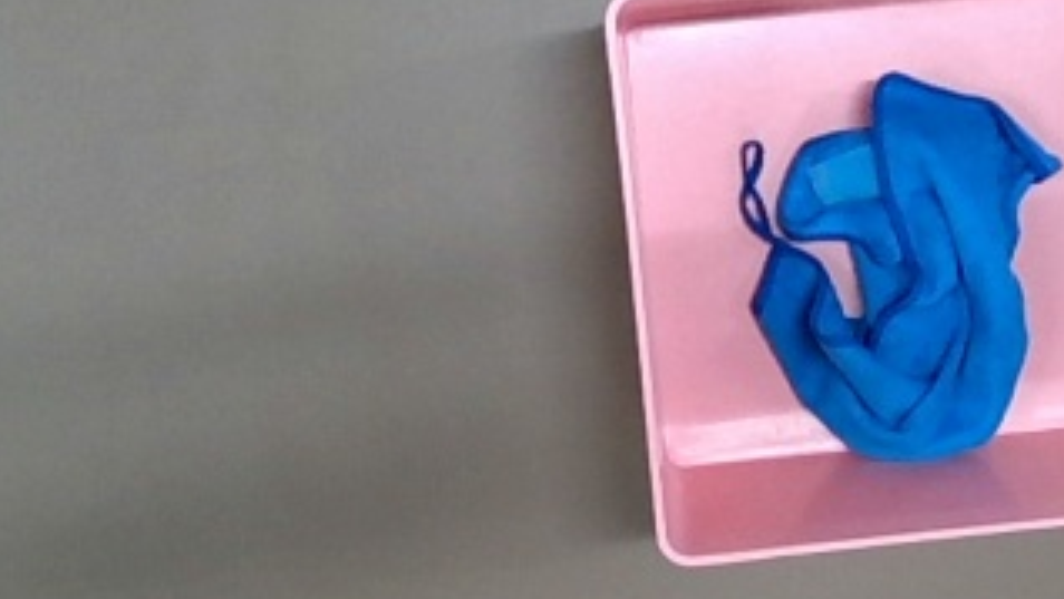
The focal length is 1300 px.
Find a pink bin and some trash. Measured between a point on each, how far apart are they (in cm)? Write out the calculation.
Pink bin: pixel (1002, 490), depth ≈ 58.9 cm
Trash: pixel (915, 289), depth ≈ 59.9 cm
Offset across the image ≈ 9.9 cm
Depth offset = 59.9 - 58.9 = 1.0 cm
Distance = sqrt(offset across the image^2 + depth offset^2) = sqrt(9.9^2 + 1.0^2) = 10.0 cm
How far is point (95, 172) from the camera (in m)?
0.623
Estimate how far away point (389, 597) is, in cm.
66.2
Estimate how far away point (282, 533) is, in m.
0.656
